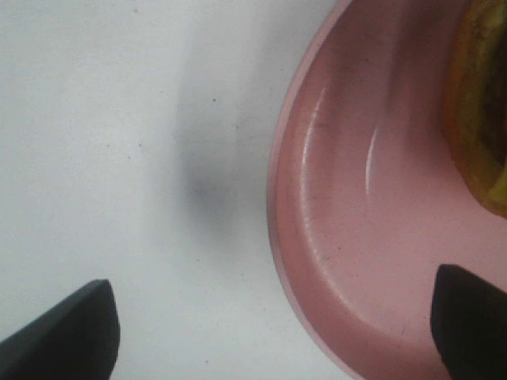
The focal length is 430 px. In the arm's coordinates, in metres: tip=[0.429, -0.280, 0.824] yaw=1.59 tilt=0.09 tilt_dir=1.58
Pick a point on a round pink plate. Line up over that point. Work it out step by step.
Round pink plate: pixel (372, 206)
Where the gripper would land: (250, 212)
Gap right in the image: about 0.053 m
Gap up in the image: about 0.001 m
Image right, in the arm's axes = (cos(yaw), sin(yaw)) = (cos(1.59), sin(1.59)) = (-0.019, 1.000)
Image up, in the arm's axes = (-sin(yaw), cos(yaw)) = (-1.000, -0.019)
Move = gap right * image right + gap up * image up = 0.053 * (-0.019, 1.000) + 0.001 * (-1.000, -0.019) = (-0.002, 0.053) m
New position = tip + move = (0.429, -0.280) + (-0.002, 0.053) = (0.427, -0.227) m
Length of the move = sqrt((-0.002)^2 + 0.053^2) = 0.053 m
Already lined up (within 0.02 m)? 0.053 >= 0.02, so no
